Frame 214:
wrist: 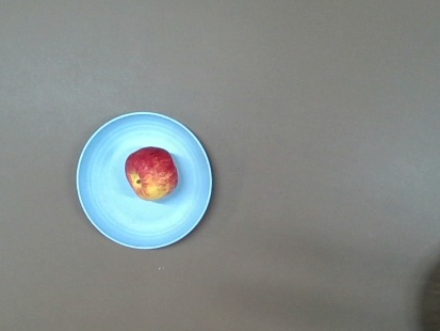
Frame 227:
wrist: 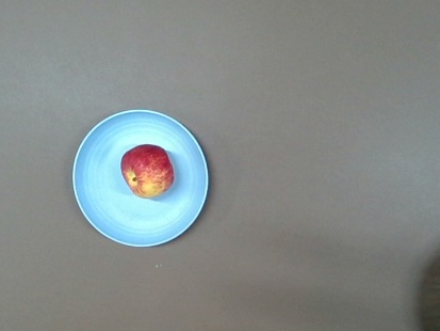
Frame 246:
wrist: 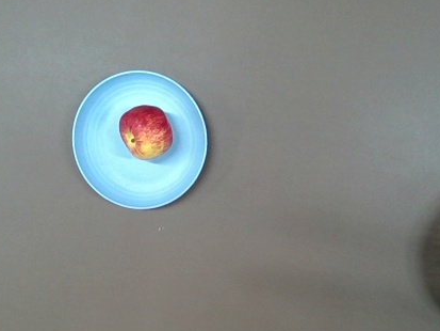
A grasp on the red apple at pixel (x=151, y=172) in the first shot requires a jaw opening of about 7 centimeters.
